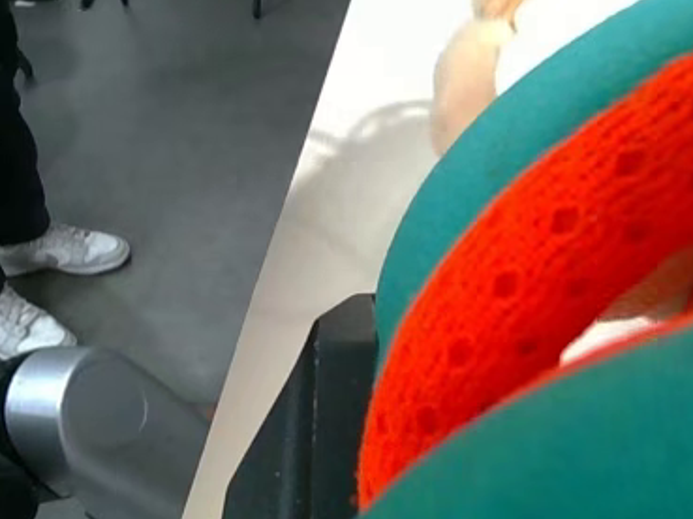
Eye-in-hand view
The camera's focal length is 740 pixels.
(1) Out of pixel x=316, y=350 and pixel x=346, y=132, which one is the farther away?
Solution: pixel x=346, y=132
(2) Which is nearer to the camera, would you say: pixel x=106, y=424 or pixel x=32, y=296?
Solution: pixel x=106, y=424
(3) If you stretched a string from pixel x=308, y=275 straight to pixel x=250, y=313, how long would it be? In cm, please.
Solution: 3.6 cm
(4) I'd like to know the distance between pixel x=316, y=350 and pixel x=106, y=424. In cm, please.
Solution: 35.3 cm
